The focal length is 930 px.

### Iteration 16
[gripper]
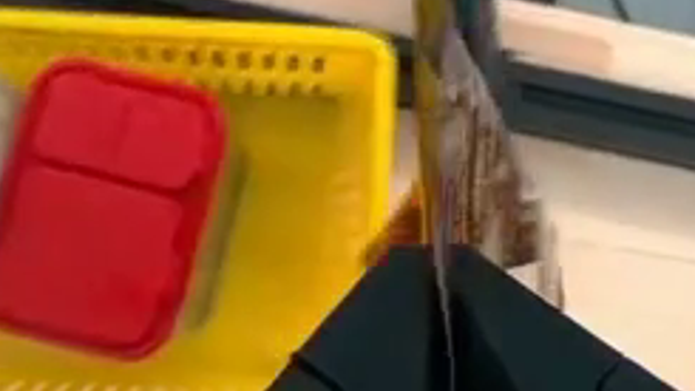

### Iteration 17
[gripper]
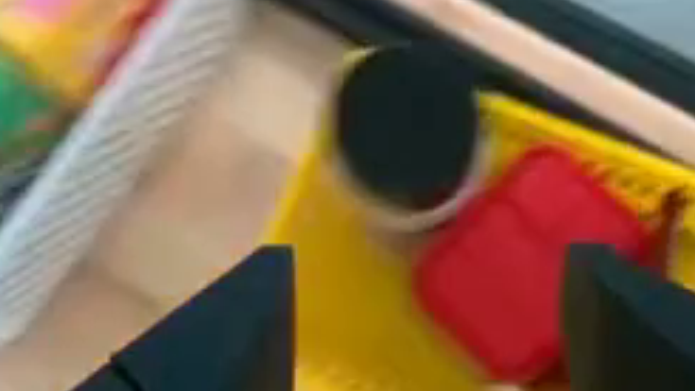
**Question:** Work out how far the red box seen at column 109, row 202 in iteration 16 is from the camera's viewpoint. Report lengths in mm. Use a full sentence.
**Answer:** The distance from the camera to the red box seen at column 109, row 202 in iteration 16 is 210 mm.

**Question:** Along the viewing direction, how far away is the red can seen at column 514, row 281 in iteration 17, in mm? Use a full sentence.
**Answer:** From the look of it, the red can seen at column 514, row 281 in iteration 17 is 264 mm from the camera.

